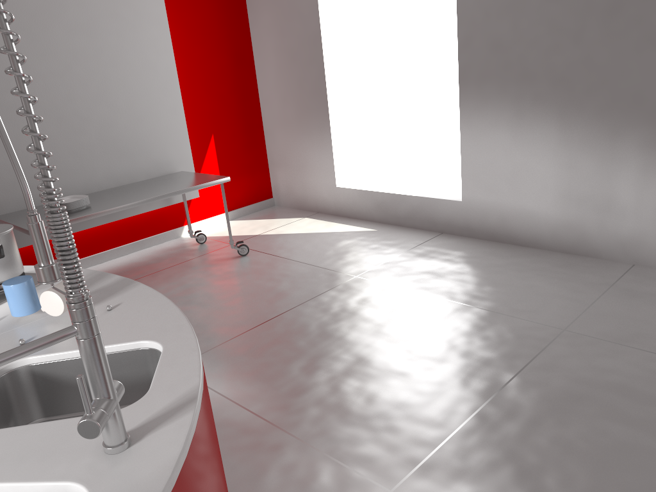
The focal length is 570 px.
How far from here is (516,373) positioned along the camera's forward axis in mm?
2715

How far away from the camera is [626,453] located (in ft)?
7.01

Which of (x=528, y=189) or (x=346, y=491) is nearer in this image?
(x=346, y=491)

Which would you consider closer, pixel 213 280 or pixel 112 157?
pixel 213 280

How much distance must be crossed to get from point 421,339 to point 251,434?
43.4 inches

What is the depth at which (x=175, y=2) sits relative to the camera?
5119 mm

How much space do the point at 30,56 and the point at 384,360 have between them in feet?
10.9

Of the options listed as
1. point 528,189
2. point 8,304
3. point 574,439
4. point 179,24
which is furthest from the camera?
point 179,24

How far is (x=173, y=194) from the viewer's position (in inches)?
166

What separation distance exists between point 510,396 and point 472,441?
364 millimetres

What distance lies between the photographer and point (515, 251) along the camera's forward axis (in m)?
4.23

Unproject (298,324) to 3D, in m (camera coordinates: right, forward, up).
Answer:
(-0.18, 3.45, -0.48)

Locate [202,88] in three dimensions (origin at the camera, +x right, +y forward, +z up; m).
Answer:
(-1.20, 5.45, 1.51)

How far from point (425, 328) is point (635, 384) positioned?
1.08 meters

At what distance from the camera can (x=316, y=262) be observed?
444cm

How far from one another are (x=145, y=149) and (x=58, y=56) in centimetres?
96

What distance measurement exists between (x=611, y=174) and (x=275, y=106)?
332 centimetres

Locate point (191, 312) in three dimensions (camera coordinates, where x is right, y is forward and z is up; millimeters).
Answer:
(-906, 3782, -441)

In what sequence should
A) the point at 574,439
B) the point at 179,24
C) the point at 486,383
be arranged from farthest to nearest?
the point at 179,24 > the point at 486,383 > the point at 574,439

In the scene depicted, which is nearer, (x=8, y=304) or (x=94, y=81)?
(x=8, y=304)

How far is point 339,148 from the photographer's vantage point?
549 centimetres

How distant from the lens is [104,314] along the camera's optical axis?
1652mm

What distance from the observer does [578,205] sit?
3.92m
